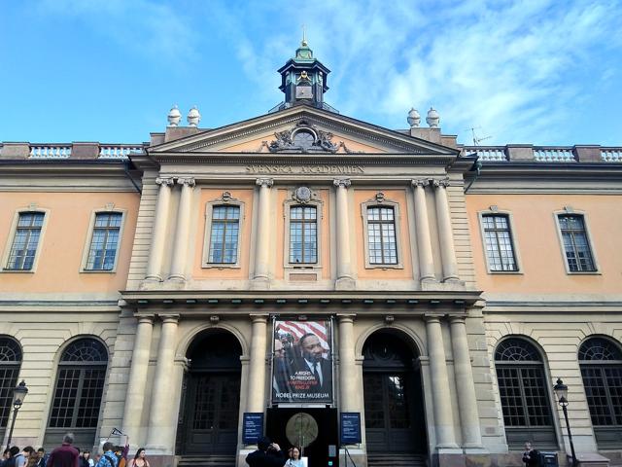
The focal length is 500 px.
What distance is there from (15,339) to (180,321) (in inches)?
257

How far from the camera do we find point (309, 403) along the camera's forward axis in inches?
664

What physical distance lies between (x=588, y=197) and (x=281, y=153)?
13.4 meters

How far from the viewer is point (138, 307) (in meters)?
18.2

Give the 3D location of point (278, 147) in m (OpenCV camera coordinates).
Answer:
(-1.35, -3.58, 20.98)

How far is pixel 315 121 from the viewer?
71.2 ft

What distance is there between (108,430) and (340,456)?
782 centimetres

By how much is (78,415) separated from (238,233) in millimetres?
8789

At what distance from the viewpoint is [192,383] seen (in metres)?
18.7

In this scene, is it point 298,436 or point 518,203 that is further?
point 518,203

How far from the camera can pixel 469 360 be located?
17.8 meters

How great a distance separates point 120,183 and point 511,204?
16.8m

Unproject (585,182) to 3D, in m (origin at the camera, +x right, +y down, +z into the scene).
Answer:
(12.00, -2.23, 22.03)

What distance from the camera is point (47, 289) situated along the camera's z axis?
1967 centimetres

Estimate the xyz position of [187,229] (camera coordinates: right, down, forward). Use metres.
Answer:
(-4.86, -0.17, 19.77)

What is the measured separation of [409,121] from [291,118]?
5308mm

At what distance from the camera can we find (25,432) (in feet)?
57.7

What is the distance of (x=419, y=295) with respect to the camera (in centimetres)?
1811

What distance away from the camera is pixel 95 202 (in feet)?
70.1

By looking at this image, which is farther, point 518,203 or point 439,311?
point 518,203
